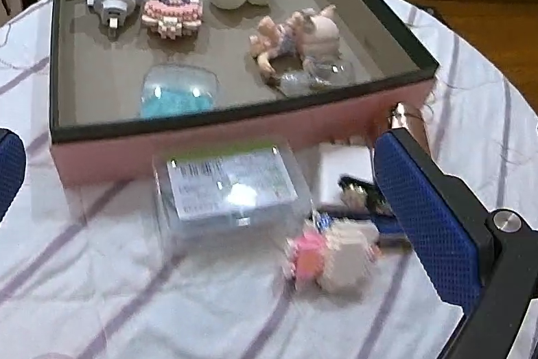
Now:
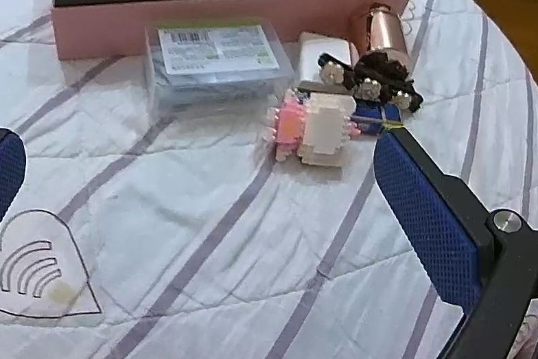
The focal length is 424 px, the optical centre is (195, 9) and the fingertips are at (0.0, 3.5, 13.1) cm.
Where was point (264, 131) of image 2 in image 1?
[282, 260]
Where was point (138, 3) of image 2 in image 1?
[143, 136]
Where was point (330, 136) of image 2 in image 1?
[352, 270]
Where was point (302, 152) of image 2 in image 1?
[322, 282]
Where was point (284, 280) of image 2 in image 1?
out of view
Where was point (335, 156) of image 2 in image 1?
[356, 285]
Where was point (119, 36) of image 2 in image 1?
[125, 165]
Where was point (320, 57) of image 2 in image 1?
[340, 178]
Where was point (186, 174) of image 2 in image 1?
[204, 313]
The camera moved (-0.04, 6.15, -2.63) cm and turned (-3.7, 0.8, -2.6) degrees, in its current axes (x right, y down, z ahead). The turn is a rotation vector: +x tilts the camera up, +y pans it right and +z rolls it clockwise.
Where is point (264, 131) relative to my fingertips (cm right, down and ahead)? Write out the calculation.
Match in image 1: (282, 260)
Lens distortion: too large to triangulate
Depth ≈ 25.5 cm
Right of the camera ≈ 4.3 cm
Down from the camera ≈ 7.7 cm
From the fingertips = (right, down, depth) − fingertips = (4.3, 7.7, 25.5) − (0.0, 3.5, 13.1) = (4.3, 4.2, 12.4) cm
Between the fingers? no
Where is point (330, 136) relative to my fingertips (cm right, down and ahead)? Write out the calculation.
Match in image 1: (352, 270)
Lens distortion: too large to triangulate
Depth ≈ 22.7 cm
Right of the camera ≈ 7.7 cm
Down from the camera ≈ 7.3 cm
From the fingertips = (right, down, depth) − fingertips = (7.7, 7.3, 22.7) − (0.0, 3.5, 13.1) = (7.7, 3.8, 9.6) cm
Between the fingers? no
